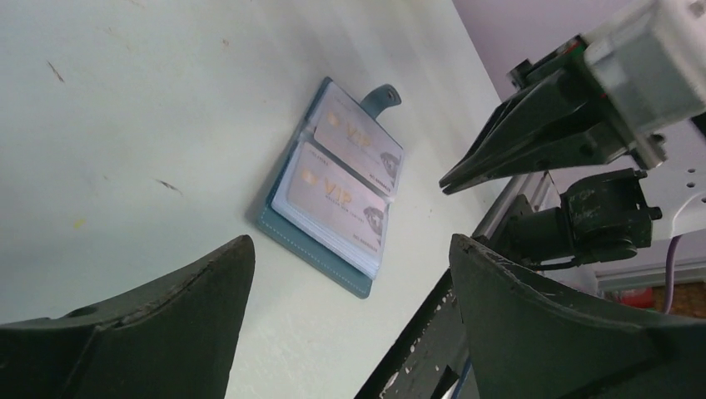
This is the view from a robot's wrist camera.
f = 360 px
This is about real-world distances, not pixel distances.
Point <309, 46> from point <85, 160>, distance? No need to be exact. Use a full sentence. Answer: As the crow flies, point <309, 46> to point <85, 160> is 0.20 metres.
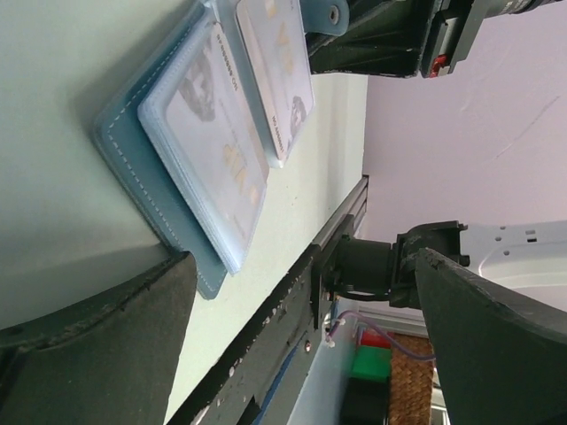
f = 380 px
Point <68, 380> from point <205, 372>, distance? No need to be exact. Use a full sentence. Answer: As the crow flies, point <68, 380> to point <205, 372> is 0.12 metres.
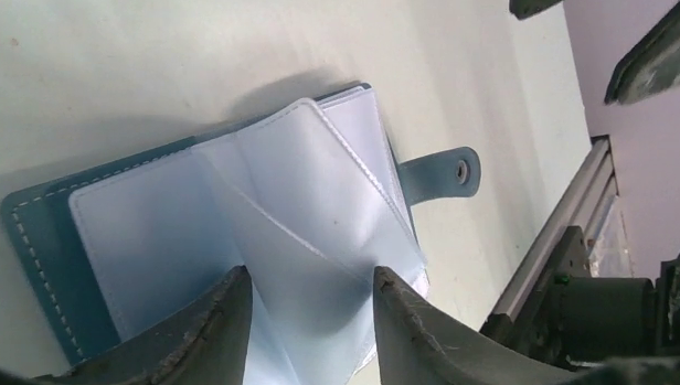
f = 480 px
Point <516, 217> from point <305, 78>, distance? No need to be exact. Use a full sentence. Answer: As the crow flies, point <516, 217> to point <305, 78> is 0.22 metres.
